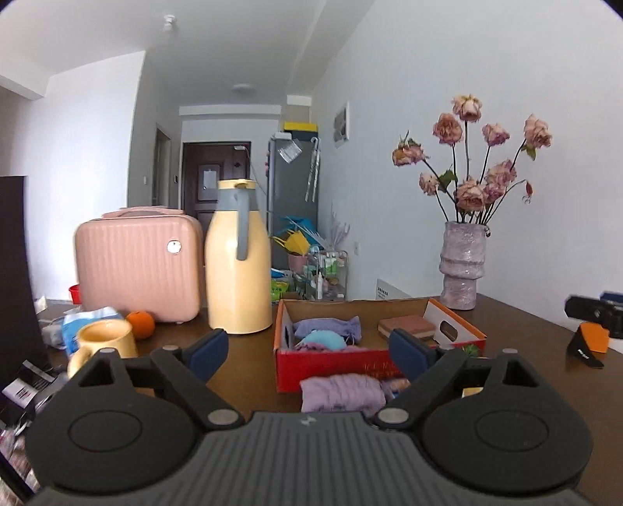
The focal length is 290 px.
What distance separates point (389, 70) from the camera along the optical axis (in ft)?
4.769

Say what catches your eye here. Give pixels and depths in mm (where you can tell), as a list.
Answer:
- yellow thermos jug (238,259): 537 mm
- purple cloth (327,326): 530 mm
- red cardboard box (331,362): 373 mm
- brown table (249,374): 430 mm
- tissue pack (84,323)
- folded lilac cloth (341,393): 325 mm

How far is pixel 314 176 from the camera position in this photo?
3.192 meters

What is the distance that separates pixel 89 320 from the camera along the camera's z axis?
0.401 metres

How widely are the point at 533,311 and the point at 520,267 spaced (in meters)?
0.142

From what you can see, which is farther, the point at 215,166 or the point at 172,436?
the point at 215,166

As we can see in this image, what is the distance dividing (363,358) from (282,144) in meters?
3.057

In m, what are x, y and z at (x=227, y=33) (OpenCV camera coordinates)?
(-0.780, -2.144, 2.050)

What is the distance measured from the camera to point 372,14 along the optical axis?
1.532m

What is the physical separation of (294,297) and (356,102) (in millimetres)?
1689

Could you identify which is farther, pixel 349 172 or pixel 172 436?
pixel 349 172

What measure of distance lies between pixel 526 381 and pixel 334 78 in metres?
3.066

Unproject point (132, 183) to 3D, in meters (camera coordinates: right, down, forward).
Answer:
(-1.780, -0.769, 2.465)

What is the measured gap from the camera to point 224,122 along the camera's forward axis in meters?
4.390

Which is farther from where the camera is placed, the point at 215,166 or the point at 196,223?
the point at 215,166

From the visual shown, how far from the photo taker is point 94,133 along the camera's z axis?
2109mm

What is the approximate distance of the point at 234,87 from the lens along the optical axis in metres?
3.413

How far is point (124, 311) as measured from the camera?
541 millimetres
